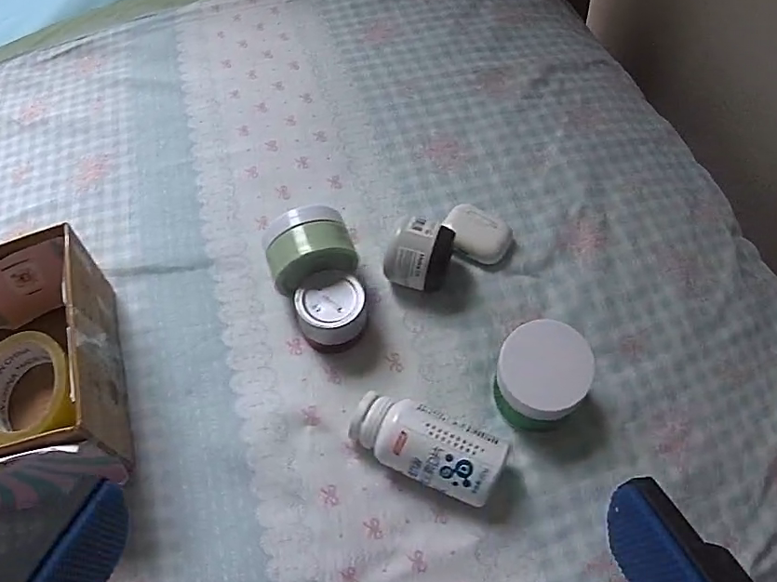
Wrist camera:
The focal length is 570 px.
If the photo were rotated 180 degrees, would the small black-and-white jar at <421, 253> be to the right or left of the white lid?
Right.
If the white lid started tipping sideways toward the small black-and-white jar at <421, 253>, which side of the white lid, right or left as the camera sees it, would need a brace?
Left.
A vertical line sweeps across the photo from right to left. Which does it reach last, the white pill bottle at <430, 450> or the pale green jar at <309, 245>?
The pale green jar.
